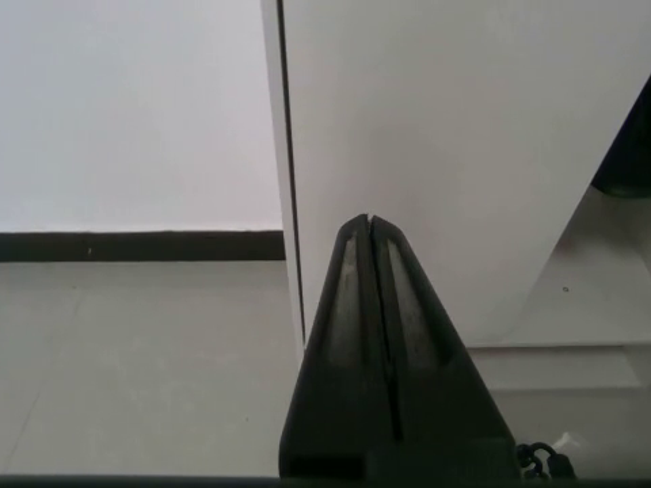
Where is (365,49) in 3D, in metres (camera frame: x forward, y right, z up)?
(0.258, 0.023, 0.112)

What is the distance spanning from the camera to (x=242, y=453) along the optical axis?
1.865 feet

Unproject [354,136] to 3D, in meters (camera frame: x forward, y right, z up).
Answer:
(0.300, 0.020, 0.072)

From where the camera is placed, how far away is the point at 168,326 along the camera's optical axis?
694 mm

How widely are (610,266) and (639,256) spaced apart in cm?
5.0

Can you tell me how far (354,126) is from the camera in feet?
0.97

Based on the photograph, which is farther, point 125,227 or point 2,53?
point 125,227

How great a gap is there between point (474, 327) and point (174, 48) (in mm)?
468

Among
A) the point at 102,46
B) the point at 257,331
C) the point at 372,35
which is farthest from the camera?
the point at 257,331

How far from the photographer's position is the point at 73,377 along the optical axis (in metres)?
0.64

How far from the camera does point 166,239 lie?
0.74 meters

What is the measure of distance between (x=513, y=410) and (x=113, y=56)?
2.240ft

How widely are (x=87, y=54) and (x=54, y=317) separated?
0.41 metres

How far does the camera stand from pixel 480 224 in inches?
14.52

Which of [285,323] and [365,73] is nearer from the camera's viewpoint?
[365,73]

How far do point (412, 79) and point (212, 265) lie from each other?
57.4 cm

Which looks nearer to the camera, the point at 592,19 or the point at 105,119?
the point at 592,19

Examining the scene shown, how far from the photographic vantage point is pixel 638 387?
0.61 m

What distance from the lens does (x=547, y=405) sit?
60.9cm

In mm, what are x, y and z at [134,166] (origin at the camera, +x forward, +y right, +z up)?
(647, -272, 112)

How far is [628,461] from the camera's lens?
1.841 ft

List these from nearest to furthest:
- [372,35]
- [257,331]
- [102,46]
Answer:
[372,35], [102,46], [257,331]

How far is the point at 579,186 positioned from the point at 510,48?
0.14m
